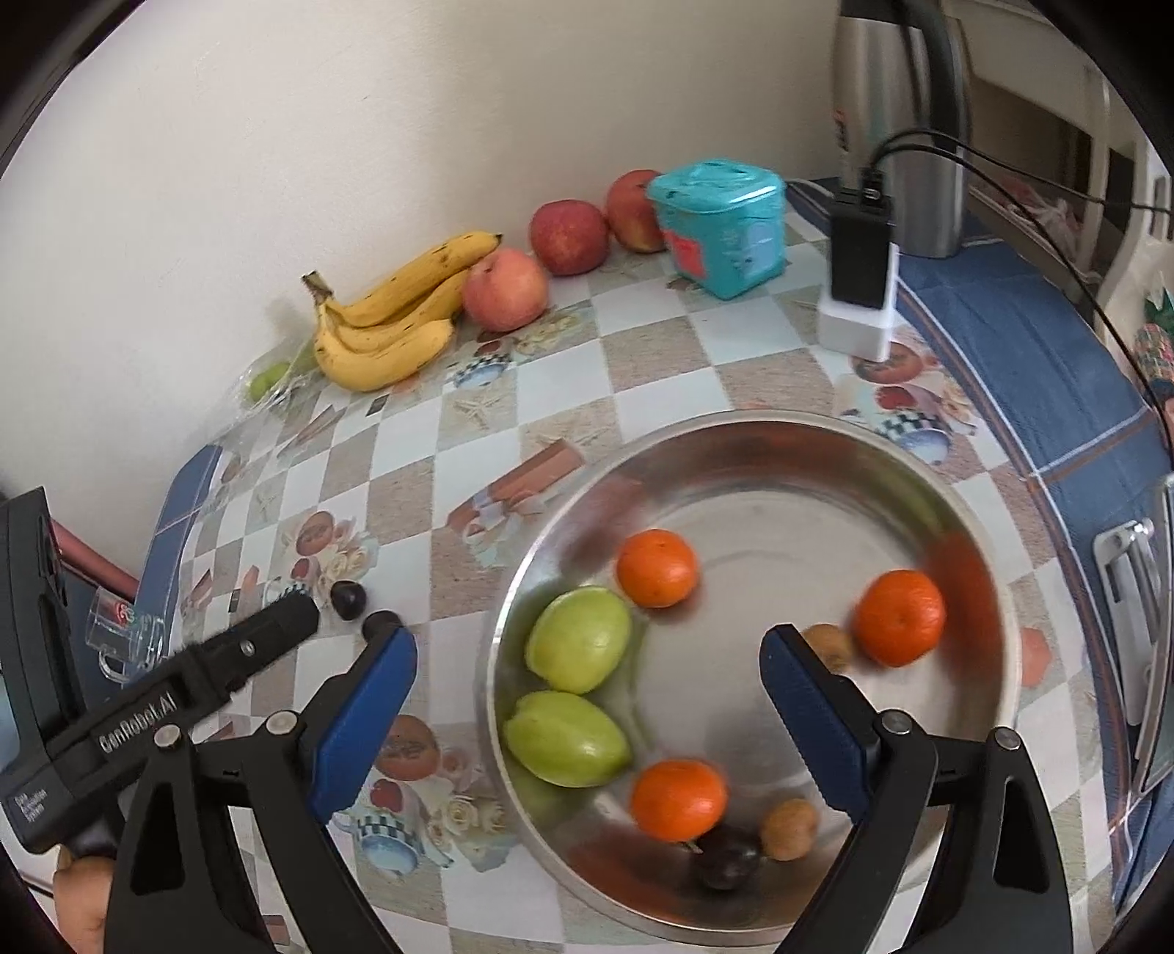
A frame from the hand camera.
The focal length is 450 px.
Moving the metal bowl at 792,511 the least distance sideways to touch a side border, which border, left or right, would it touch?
right
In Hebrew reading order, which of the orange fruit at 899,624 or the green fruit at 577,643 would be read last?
the green fruit
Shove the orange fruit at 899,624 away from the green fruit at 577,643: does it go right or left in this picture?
right
